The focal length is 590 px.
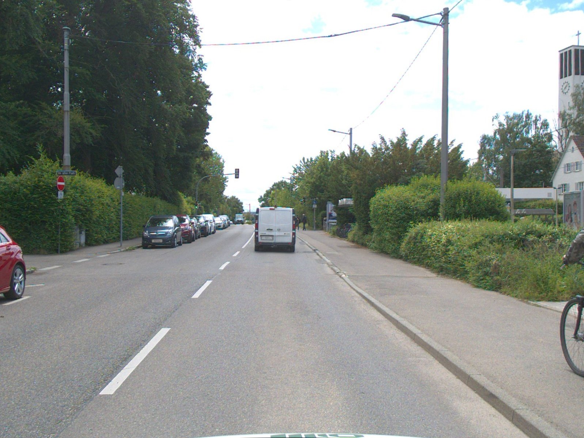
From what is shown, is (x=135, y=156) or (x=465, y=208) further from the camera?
(x=135, y=156)

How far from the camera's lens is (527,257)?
39.6 ft

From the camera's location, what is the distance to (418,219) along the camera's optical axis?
22.8 m

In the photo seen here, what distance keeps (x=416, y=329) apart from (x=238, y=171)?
58.6 m

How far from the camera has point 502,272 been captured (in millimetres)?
12714

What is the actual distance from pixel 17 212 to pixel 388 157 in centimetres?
1779

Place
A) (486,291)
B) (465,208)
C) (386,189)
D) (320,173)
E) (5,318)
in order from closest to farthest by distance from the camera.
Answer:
(5,318), (486,291), (465,208), (386,189), (320,173)

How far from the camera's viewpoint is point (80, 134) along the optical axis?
133ft

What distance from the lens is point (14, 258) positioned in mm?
10843

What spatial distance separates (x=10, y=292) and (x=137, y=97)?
3165cm

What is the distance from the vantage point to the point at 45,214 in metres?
24.0

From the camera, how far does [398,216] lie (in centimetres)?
2320

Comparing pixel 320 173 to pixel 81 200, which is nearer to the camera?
pixel 81 200

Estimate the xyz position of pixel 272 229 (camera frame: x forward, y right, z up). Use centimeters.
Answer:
(2562, -86, -42)

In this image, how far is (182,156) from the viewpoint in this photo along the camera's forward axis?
52.6 m

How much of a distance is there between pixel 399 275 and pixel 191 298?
684cm

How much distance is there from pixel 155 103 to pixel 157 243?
15.4 metres

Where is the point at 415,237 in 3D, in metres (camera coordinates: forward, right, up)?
(20.45, 4.27, -0.60)

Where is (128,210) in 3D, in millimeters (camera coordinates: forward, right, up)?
(34611, -9648, 505)

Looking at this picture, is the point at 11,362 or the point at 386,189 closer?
the point at 11,362

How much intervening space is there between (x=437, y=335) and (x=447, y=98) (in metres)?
16.7

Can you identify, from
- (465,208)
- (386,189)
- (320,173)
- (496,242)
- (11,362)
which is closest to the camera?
(11,362)

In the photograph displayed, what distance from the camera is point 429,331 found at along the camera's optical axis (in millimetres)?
7662
